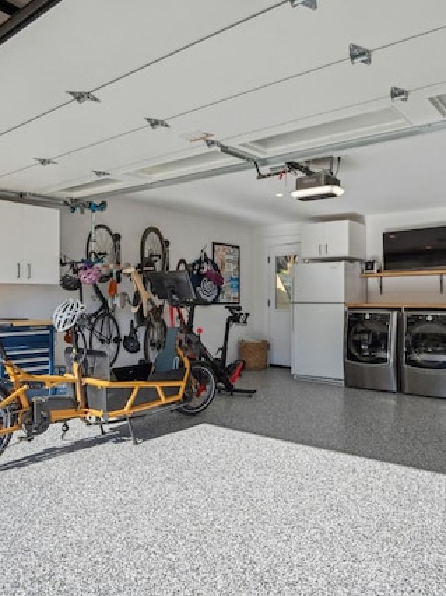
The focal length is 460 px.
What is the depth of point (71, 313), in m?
3.600
